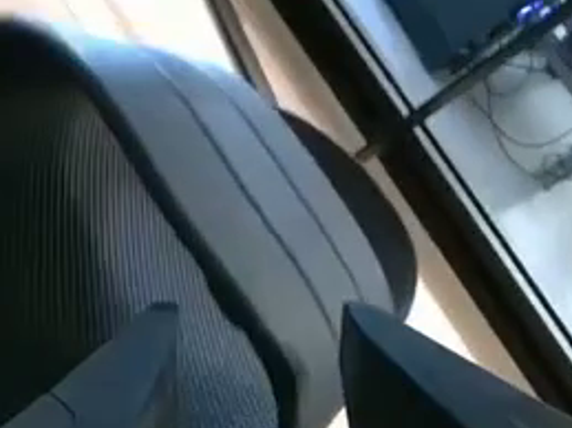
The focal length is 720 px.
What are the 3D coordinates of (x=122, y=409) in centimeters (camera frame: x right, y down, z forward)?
(-1.6, 1.9, 6.9)

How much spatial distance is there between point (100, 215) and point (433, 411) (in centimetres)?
9.8

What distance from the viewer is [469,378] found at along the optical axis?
81mm

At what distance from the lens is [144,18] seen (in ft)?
0.806

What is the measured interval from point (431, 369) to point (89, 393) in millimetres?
38

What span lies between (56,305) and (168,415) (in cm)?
6.9

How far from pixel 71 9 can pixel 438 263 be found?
0.169 meters

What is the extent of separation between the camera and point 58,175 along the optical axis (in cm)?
15.3

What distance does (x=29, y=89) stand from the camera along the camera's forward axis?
0.516ft

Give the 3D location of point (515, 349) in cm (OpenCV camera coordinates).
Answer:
(8.9, 5.3, 29.4)

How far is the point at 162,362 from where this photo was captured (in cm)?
8.1

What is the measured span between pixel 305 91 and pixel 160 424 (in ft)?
0.748

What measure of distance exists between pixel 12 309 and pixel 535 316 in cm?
21.2

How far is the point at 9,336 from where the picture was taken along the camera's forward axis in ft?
0.449

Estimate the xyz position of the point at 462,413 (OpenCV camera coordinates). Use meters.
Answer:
(0.017, 0.019, 0.072)

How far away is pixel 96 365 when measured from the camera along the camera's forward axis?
0.258 ft

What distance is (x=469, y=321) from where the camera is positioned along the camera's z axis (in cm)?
28.9

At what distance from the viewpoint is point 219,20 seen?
27.6cm
